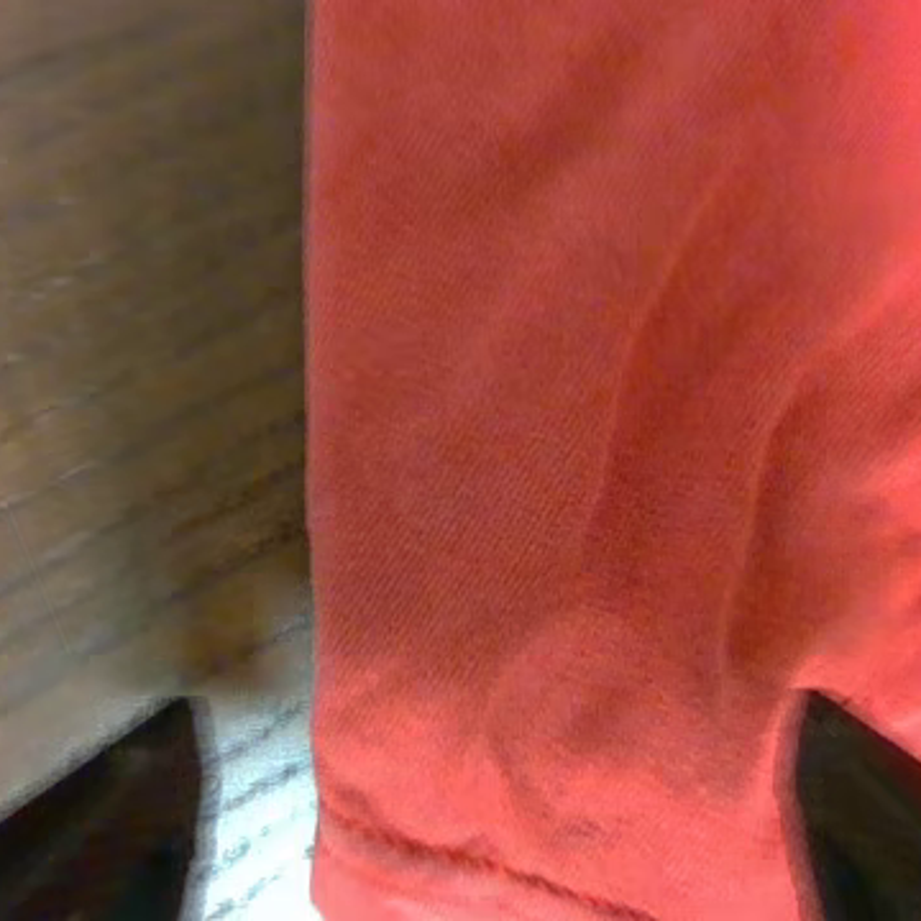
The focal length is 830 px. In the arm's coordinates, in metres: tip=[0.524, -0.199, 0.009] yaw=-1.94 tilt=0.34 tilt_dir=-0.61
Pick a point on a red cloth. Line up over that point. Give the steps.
Red cloth: at (814, 290)
Going straight down, the gripper lands at: (485, 734)
Gap right in the picture: about 0.040 m
Gap up in the picture: about 0.054 m
Picture right, in the arm's axes = (cos(yaw), sin(yaw)) = (cos(-1.94), sin(-1.94)) = (-0.361, -0.933)
Picture up, in the arm's axes = (-sin(yaw), cos(yaw)) = (0.933, -0.361)
Move = gap right * picture right + gap up * picture up = 0.040 * (-0.361, -0.933) + 0.054 * (0.933, -0.361) = (0.036, -0.057) m
Goal = tip + move = (0.524, -0.199) + (0.036, -0.057) = (0.560, -0.256) m
Distance to move = sqrt(0.036^2 + (-0.057)^2) = 0.067 m
Already lined up (within 0.02 m)? 0.067 >= 0.02, so no
